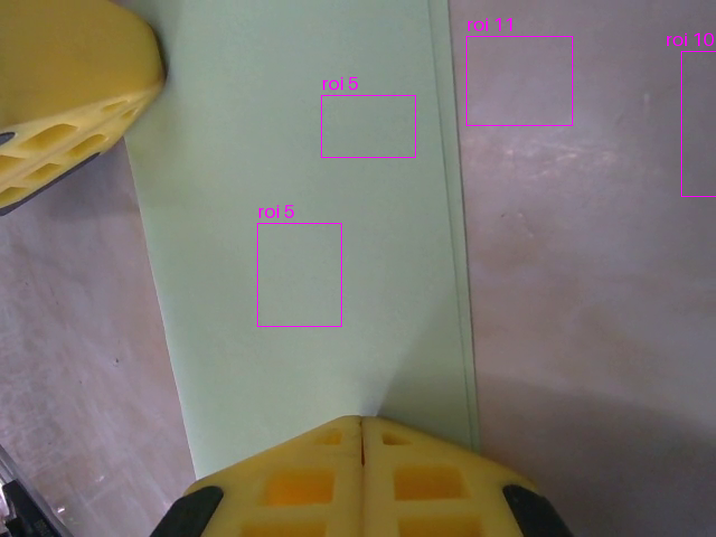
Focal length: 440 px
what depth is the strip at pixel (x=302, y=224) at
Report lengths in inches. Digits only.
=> 3.5
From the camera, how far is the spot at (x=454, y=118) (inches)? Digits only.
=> 2.6
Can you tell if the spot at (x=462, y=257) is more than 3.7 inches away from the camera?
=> No
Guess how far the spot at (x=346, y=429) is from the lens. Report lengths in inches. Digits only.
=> 3.3
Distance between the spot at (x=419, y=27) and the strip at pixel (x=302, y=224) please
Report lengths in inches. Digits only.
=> 1.6
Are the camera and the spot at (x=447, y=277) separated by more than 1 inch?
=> Yes
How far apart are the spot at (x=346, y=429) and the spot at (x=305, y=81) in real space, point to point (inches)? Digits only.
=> 2.6
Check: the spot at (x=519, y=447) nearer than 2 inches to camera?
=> No
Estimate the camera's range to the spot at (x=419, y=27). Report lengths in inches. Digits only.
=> 2.6
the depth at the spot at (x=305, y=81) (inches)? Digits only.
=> 3.2
